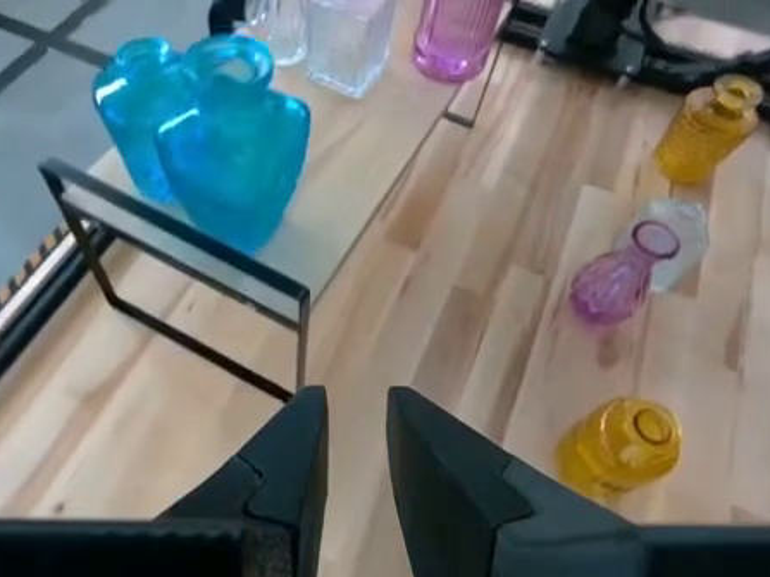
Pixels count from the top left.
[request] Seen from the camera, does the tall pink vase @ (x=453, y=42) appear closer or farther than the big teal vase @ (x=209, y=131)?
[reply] farther
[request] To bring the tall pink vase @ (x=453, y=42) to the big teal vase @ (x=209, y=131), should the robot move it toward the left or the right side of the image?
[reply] left
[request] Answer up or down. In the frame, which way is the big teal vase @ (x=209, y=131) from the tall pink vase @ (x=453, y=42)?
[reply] down
